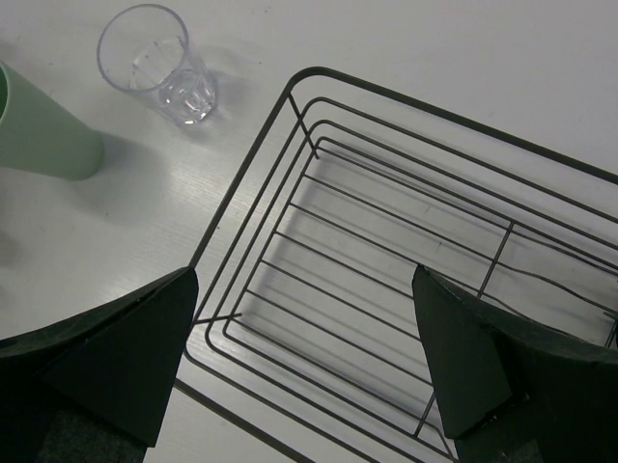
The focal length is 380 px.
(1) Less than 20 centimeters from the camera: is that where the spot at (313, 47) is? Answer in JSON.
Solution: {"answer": false}
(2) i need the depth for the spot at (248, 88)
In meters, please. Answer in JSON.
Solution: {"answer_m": 0.404}
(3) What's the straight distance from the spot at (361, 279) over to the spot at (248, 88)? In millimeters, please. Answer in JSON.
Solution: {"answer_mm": 233}
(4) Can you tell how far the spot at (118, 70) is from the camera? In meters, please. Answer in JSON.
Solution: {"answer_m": 0.346}
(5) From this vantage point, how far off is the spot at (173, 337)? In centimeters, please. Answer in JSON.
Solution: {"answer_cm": 12.7}
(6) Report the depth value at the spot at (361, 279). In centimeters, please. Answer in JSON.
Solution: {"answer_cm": 36.4}
